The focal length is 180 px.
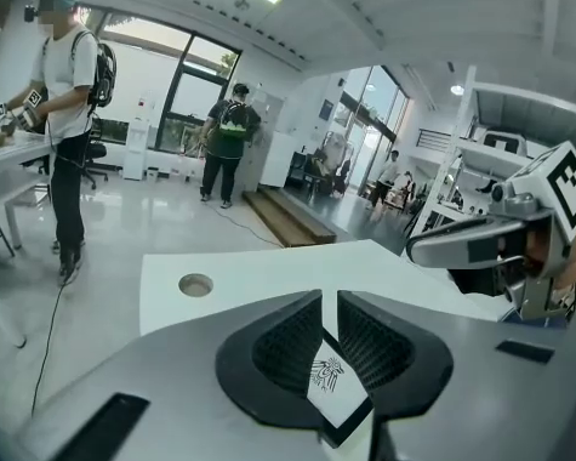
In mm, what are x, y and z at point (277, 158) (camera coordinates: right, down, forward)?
(-242, -1372, 3376)

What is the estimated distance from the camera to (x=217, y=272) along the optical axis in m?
0.366

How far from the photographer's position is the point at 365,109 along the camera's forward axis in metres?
4.288

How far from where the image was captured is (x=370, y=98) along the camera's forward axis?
13.618 feet

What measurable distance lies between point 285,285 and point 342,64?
11.507ft

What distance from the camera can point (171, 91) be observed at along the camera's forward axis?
8.488ft

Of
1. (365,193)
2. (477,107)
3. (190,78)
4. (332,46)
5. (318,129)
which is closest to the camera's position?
(477,107)

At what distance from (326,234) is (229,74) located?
136.91 inches

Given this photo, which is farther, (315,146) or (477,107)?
(315,146)

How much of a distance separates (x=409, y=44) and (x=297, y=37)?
1904 millimetres

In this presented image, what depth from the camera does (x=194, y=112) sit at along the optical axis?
2.966 metres

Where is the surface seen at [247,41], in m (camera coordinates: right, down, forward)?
(-0.960, -3.433, 2.427)

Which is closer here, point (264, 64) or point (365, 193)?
point (264, 64)

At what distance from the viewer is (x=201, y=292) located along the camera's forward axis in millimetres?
314

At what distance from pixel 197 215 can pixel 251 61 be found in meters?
3.029

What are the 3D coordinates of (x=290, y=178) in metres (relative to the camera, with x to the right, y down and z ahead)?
(0.034, -1.179, 4.125)

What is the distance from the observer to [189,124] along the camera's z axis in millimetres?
3045

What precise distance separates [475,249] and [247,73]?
4.147 metres

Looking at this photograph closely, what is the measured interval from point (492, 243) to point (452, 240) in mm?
31

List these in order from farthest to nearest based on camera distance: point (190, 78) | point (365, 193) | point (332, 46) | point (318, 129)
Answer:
point (365, 193)
point (318, 129)
point (190, 78)
point (332, 46)

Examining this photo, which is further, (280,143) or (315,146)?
(315,146)

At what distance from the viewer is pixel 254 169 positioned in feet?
10.929

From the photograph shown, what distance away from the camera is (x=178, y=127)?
9.833ft
